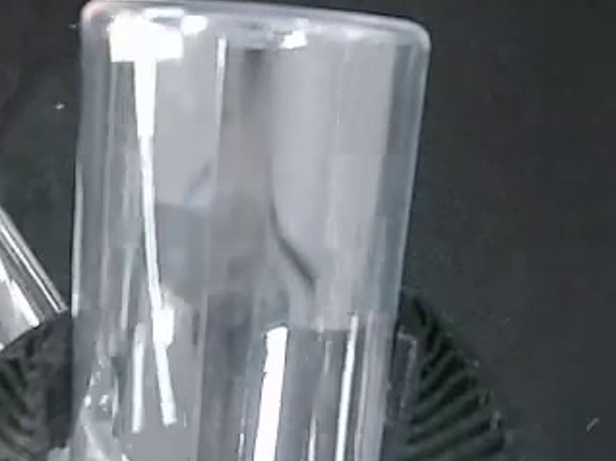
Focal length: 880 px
Could you estimate how far the spot at (473, 202) is from the camera?
Options: 39.1in | 78.1in | 19.6in | 9.8in
Answer:
9.8in
Estimate the distance between the camera and the spot at (549, 119).
Options: 18.1in | 9.5in
Answer:
9.5in
Next, the distance between the spot at (549, 382) and the spot at (541, 198).
Options: 4.7in | 21.6in | 10.1in | 2.2in
Answer:
2.2in
Is the camera more than 20in away from the spot at (549, 382)?
Options: Yes | No
Answer:
No
What's the distance to the spot at (541, 198) from the camera position?
Options: 9.7in | 6.5in
Answer:
9.7in
